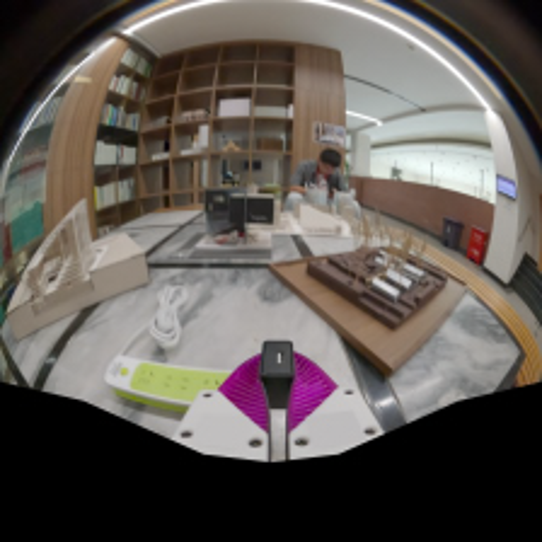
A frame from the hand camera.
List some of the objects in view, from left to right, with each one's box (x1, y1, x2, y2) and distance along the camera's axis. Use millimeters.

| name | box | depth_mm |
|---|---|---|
| green and white power strip | [104, 356, 230, 411] | 209 |
| beige architectural model | [298, 203, 341, 235] | 1136 |
| brown architectural model | [307, 247, 448, 329] | 460 |

